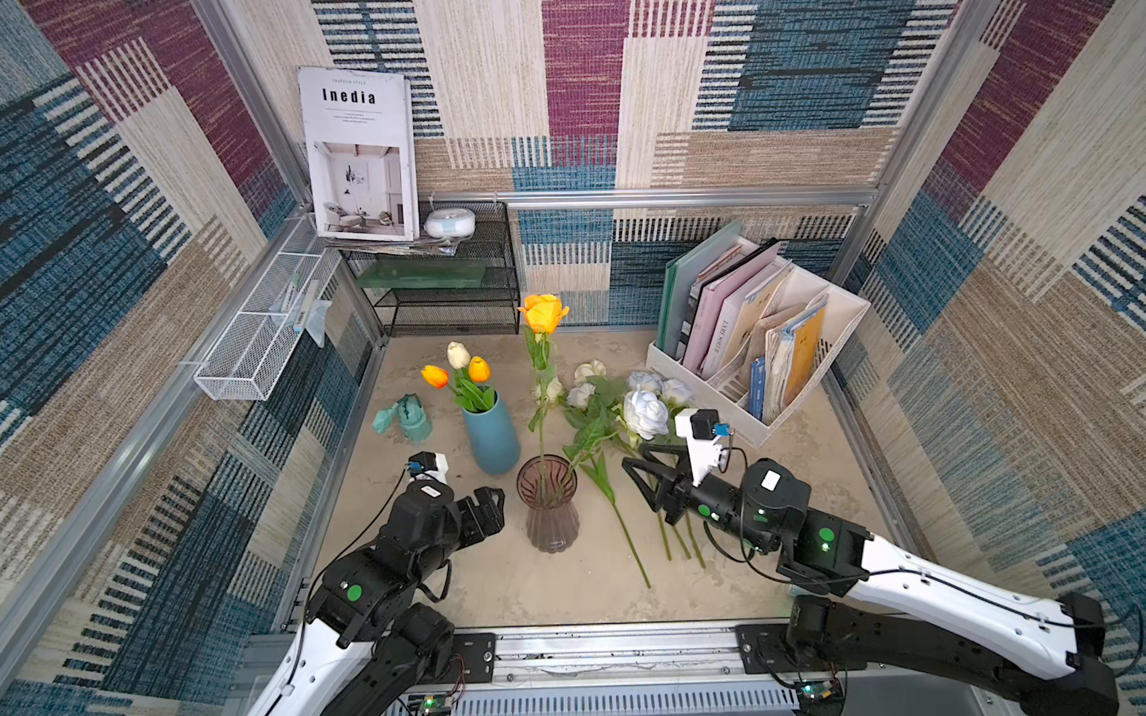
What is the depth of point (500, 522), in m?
0.644
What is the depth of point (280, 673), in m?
0.442
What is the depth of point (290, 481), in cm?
88.9
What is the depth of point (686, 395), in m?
1.036
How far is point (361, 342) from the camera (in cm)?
120.0
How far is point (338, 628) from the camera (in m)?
0.454
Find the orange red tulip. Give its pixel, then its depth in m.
(438, 377), 0.743 m
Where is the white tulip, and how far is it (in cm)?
(458, 356), 74.6 cm
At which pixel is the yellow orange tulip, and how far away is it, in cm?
(479, 370), 72.2 cm
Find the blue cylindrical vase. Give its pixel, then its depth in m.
(490, 430), 0.813 m
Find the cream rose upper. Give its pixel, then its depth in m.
(594, 369), 1.091 m
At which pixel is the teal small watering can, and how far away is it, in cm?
(415, 423), 97.7 cm
